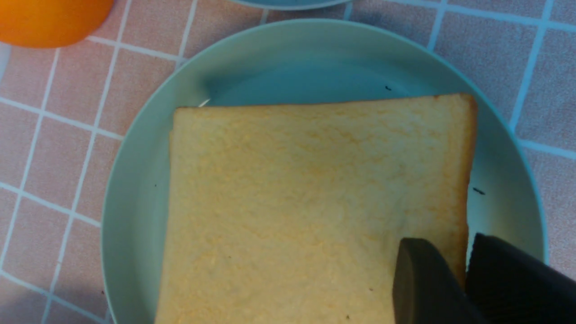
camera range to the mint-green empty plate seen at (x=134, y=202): 228 mm
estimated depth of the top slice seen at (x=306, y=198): 141 mm
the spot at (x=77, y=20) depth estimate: 227 mm
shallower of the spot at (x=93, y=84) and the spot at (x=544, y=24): The spot at (x=544, y=24)
